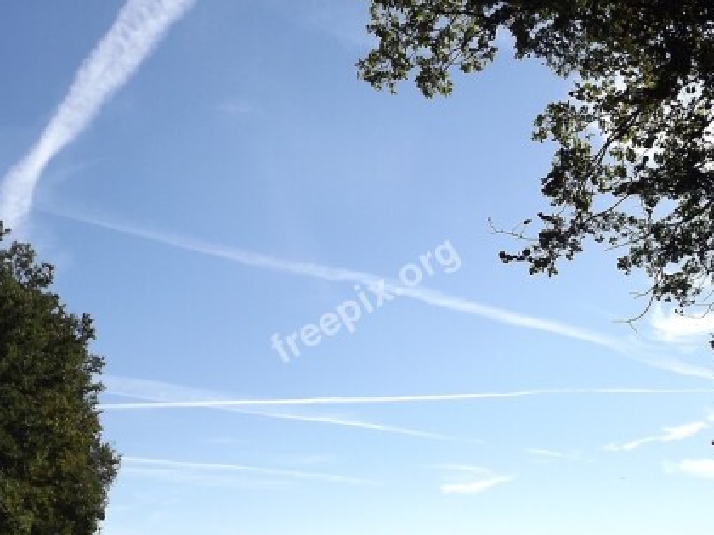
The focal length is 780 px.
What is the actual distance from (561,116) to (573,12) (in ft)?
6.81

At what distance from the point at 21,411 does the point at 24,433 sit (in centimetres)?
214

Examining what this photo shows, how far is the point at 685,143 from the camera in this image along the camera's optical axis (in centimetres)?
1159

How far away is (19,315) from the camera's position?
44.6 meters

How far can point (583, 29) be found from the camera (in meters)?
11.8

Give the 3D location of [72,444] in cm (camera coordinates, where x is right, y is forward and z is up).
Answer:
(-1839, 5116, -1160)

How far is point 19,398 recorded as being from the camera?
43.0m

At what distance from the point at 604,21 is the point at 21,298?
40.3 m

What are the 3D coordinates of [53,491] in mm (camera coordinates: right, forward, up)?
(-18699, 48497, -13989)

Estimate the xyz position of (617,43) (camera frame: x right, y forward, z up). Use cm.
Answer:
(389, 1180, 328)

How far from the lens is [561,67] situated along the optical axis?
1220 cm

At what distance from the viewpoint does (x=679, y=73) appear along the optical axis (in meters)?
9.94

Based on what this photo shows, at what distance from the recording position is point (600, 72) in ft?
40.7

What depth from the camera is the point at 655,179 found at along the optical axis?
1155cm

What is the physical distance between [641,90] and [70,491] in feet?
164

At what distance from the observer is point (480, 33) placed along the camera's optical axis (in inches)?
474

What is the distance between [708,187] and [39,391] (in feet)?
144
